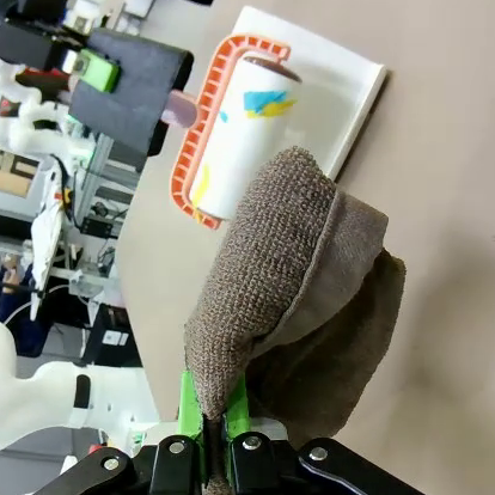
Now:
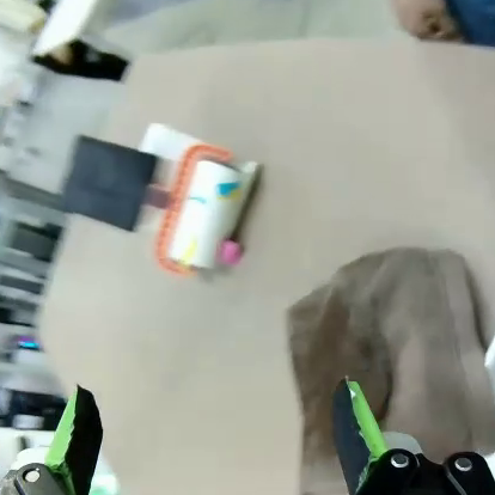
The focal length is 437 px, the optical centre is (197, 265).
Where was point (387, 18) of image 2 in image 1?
out of view
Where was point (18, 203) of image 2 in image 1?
hidden
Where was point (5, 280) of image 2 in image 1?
[104, 192]
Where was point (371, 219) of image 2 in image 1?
out of view
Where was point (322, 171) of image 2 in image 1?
[476, 86]
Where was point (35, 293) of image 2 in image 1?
hidden
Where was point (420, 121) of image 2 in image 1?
out of view
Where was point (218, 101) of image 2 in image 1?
out of view
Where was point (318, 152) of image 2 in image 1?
[470, 58]
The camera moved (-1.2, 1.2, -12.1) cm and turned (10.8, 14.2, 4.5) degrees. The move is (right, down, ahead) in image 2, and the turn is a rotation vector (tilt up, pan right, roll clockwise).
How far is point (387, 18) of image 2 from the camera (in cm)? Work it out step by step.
In image 1: out of view, so can't triangulate
Estimated depth ≈ 134.6 cm
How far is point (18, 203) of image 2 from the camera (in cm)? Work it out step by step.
In image 1: hidden, so can't triangulate
Estimated depth ≈ 202.6 cm
